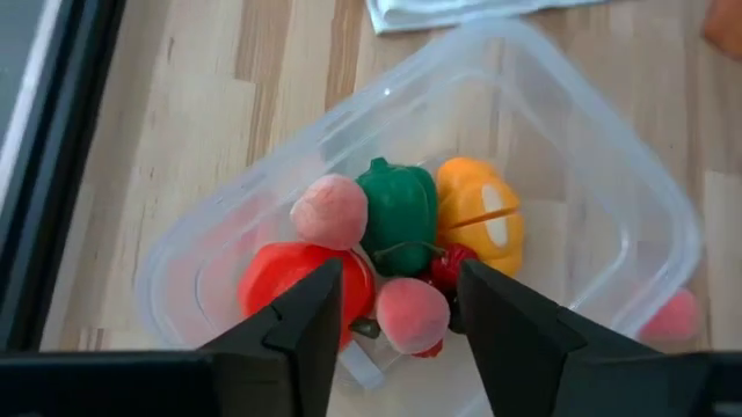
Which direction in the camera image, right or left, would you advise sending the gripper so it ends up nearer the tupperware?
Answer:
right
Which side of the frame should the arm head for if it wants to touch the tupperware: right or left?
Answer:
right
